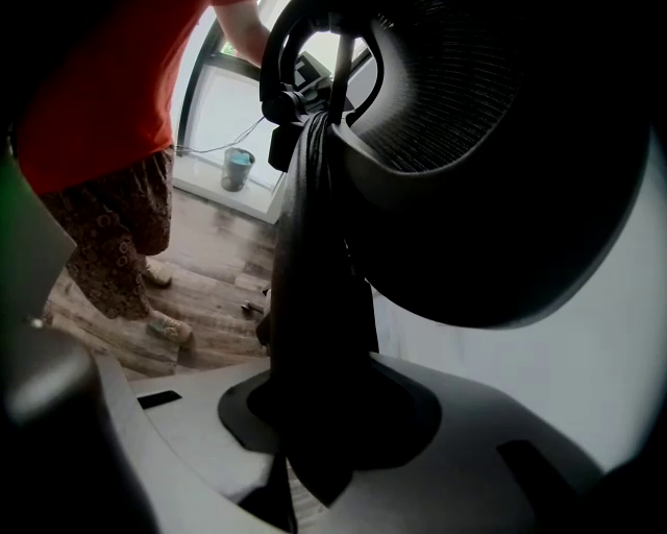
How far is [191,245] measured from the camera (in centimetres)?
78.6

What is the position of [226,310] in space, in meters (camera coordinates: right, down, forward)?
(-0.615, 0.251, 0.788)

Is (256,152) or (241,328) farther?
(256,152)

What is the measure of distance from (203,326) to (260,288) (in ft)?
1.358

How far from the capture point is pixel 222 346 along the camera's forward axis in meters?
0.685

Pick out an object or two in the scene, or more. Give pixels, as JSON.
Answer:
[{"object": "mesh", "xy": [443, 104]}]

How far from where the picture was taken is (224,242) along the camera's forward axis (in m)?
0.943

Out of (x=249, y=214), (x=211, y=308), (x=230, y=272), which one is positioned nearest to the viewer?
(x=211, y=308)

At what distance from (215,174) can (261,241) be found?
702mm

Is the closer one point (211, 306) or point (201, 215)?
point (211, 306)

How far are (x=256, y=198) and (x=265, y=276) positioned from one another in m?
0.664

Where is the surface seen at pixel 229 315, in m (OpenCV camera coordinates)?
(-0.595, 0.280, 0.787)

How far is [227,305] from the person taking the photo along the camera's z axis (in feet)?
2.637

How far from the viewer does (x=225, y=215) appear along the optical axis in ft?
3.345

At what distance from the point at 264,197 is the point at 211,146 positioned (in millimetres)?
649

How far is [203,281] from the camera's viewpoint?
76.7 centimetres

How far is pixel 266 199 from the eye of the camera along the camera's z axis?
1.217m

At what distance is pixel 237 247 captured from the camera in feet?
3.248
